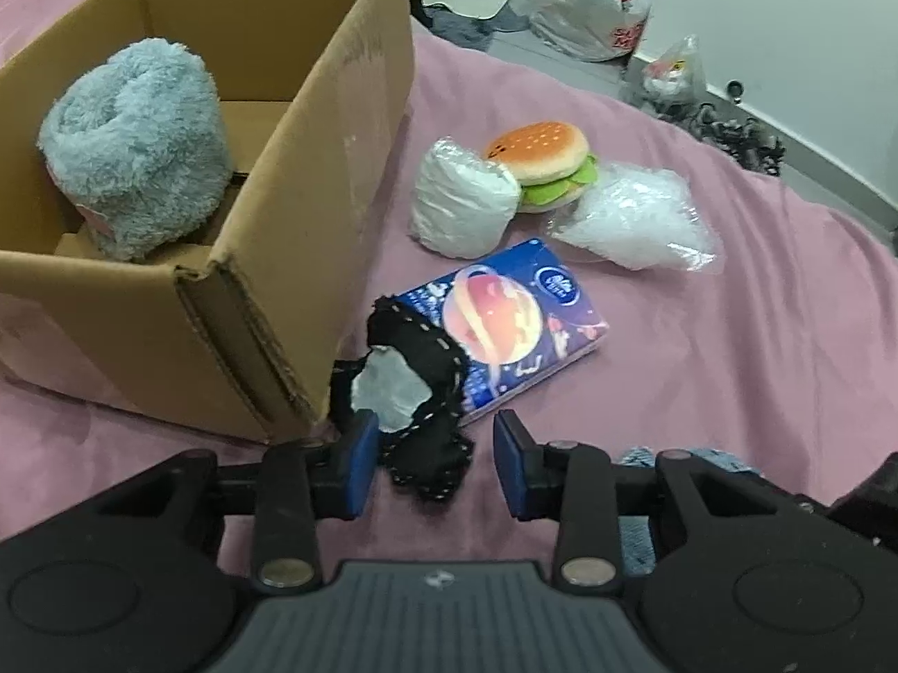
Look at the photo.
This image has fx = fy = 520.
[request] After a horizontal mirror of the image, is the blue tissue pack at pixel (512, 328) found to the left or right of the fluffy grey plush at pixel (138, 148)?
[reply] left
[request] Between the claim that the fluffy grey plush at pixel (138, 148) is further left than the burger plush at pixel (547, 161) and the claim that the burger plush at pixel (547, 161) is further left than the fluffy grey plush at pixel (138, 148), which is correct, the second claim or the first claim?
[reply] the first claim
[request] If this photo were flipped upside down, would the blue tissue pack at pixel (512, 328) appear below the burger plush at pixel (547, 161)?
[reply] no
